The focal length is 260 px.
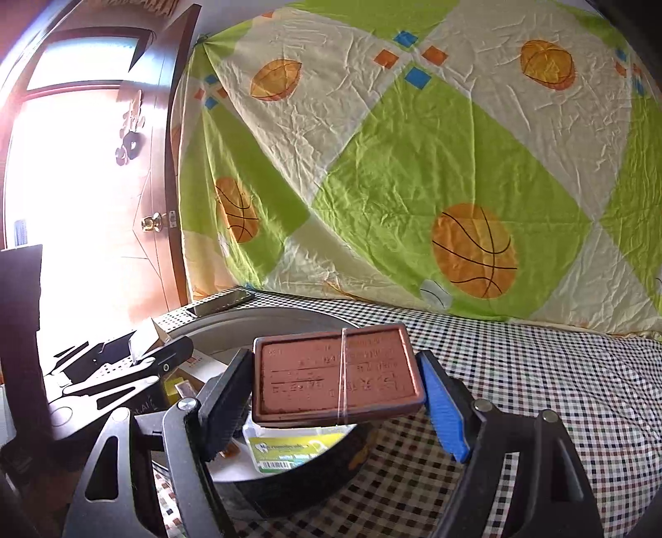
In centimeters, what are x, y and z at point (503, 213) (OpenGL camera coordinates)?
(27.0, 11.4, -32.7)

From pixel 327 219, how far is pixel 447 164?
249 mm

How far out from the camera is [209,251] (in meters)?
0.661

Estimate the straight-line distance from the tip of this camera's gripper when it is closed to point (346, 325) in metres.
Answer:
0.169

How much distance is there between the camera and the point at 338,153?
41.5cm

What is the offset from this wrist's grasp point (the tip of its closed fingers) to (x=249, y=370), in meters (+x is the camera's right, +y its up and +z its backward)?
(-0.038, 0.000, 0.028)

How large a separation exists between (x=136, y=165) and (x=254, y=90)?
0.628 meters

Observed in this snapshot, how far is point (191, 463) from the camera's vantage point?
0.045 meters

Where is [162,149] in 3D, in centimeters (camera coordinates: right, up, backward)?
(-54.1, 42.7, -58.0)

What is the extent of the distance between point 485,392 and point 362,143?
42.1 centimetres

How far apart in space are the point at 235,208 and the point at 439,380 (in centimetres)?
58.3

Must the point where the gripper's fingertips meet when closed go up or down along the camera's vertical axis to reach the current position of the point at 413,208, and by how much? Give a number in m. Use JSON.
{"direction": "up", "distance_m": 0.163}

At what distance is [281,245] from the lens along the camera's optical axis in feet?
1.788

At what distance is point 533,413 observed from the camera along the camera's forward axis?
0.625ft

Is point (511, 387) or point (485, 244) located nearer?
point (511, 387)

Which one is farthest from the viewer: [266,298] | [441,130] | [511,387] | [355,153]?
[266,298]

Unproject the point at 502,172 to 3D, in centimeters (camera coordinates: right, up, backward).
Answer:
(26.6, 17.8, -30.7)

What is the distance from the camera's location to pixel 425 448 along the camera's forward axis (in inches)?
7.31

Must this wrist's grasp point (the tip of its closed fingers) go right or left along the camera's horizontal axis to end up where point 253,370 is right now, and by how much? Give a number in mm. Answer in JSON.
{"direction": "left", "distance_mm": 37}

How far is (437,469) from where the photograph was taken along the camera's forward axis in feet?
0.529

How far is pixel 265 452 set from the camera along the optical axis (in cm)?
15.3

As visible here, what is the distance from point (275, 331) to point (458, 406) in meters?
0.311

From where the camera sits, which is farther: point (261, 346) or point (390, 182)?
point (390, 182)

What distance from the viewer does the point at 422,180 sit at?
370mm

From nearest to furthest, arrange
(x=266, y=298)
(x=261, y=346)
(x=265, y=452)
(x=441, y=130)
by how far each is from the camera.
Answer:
(x=261, y=346) < (x=265, y=452) < (x=441, y=130) < (x=266, y=298)

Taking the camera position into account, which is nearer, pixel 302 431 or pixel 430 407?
pixel 430 407

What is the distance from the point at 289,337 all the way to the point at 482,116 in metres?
0.431
